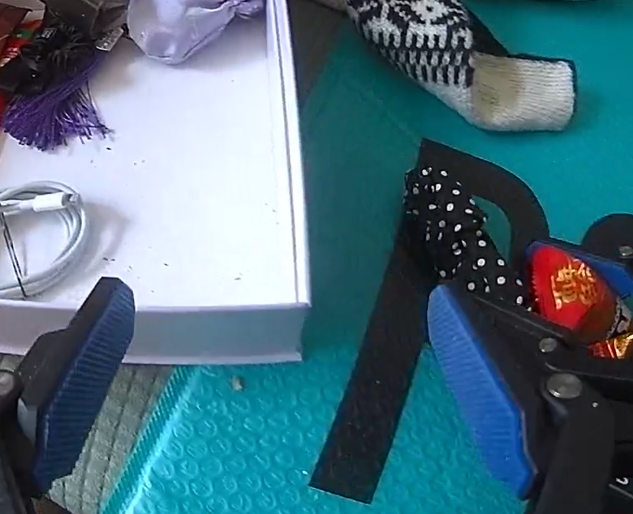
Can you tell how far the spot at pixel x=489, y=66 is from the camera? In cm, please. Answer in JSON.
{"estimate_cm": 25.3}
Measure how far the spot at pixel x=79, y=196 and the spot at pixel x=475, y=168 are from each other. In cm, please. Answer in JSON.
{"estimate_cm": 18.8}
Order the spot at pixel x=151, y=497 and the spot at pixel x=210, y=116 by distance to the camera: which is closest? Answer in JSON.
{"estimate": "spot at pixel x=151, y=497"}
Work out how far the spot at pixel x=399, y=511 is from the camera's viewpoint. In cm, please. Answer in JSON.
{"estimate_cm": 17.1}
Between the spot at pixel x=399, y=511 and the spot at pixel x=489, y=66, how far is it? In cm, please. Answer in JSON.
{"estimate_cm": 22.6}
